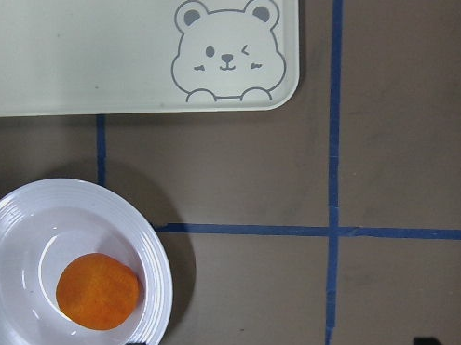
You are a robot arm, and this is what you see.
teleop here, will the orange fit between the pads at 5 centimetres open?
no
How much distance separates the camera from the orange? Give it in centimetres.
It's roughly 44 centimetres from the lens.
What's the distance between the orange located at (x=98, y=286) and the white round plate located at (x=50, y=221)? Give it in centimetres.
9 centimetres or so.
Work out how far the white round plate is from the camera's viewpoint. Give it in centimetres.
I'd say 46 centimetres.
